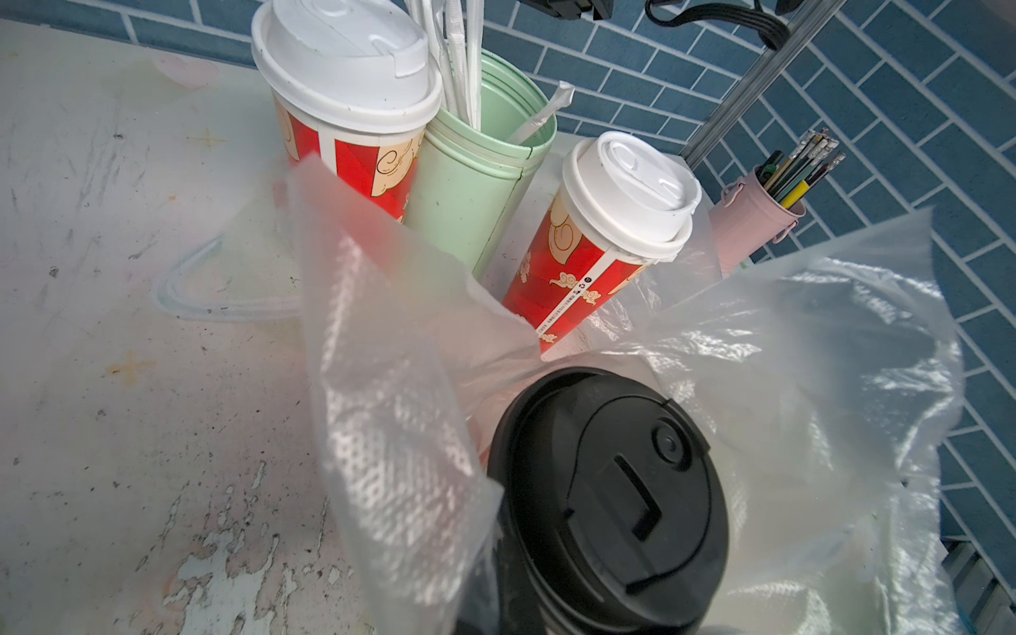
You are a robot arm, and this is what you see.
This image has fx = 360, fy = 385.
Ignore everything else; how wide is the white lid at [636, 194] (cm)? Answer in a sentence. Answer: The physical width of the white lid at [636, 194] comes out to 8.9 cm.
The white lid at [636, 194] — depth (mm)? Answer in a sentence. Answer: Seen from the camera, the white lid at [636, 194] lies at a depth of 203 mm.
